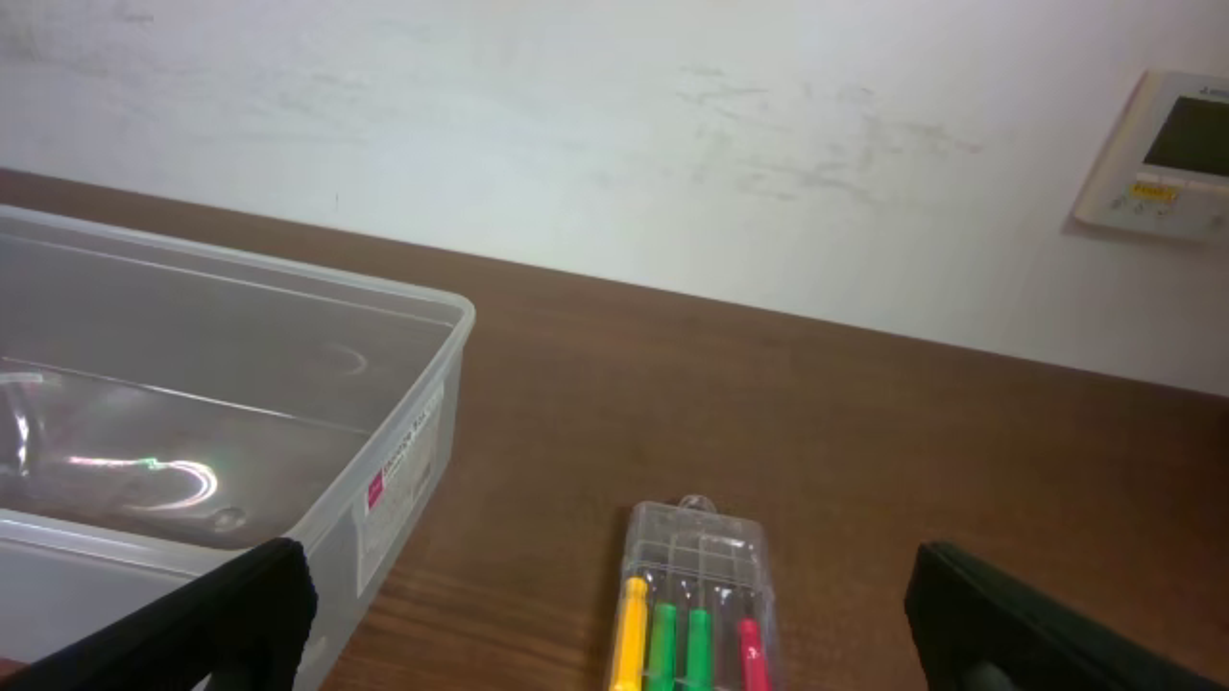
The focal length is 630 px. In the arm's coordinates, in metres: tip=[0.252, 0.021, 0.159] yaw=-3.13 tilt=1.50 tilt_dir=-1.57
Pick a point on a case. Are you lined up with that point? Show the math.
Case: pixel (696, 580)
Going straight down, the gripper lands: below the picture
Gap right in the picture ≈ 0.067 m
Gap up in the picture ≈ 0.145 m
Picture right, in the arm's axes = (cos(yaw), sin(yaw)) = (cos(-3.13), sin(-3.13)) = (-1.000, -0.012)
Picture up, in the arm's axes = (-sin(yaw), cos(yaw)) = (0.012, -1.000)
Move = gap right × picture right + gap up × picture up = 0.067 × (-1.000, -0.012) + 0.145 × (0.012, -1.000) = (-0.065, -0.146) m
Target = tip + move = (0.252, 0.021) + (-0.065, -0.146) = (0.187, -0.125) m
Distance to move = √((-0.065)² + (-0.146)²) = 0.160 m
Lined up (within 0.02 m)? 0.160 ≥ 0.02, so no
